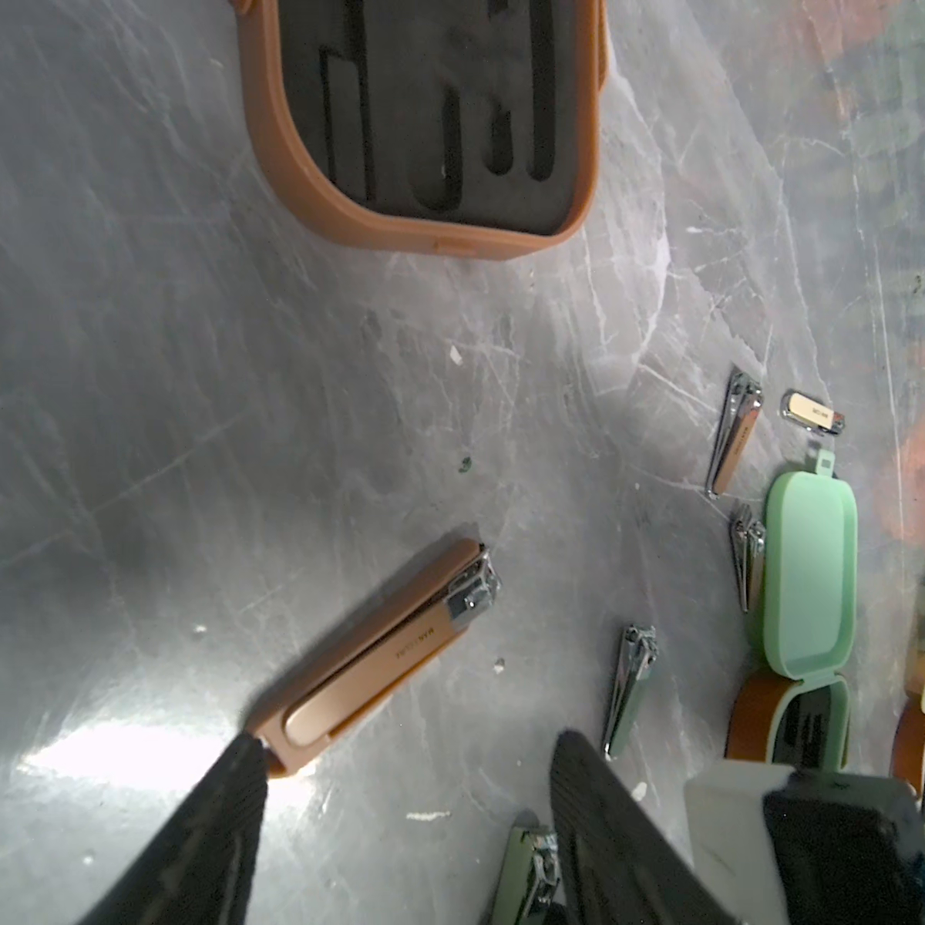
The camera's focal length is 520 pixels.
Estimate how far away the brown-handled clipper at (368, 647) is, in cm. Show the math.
True size ≈ 2.0 cm
Opposite edges: (352, 628), (398, 684)
Size in pixels = √((398 - 352)² + (684 - 628)²) = 72 px
Depth = focal length · true size / size in pixels = 520 · 2.0 / 72 = 14.4 cm
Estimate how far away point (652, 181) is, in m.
0.208
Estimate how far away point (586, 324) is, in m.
0.194
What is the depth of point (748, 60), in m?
0.238
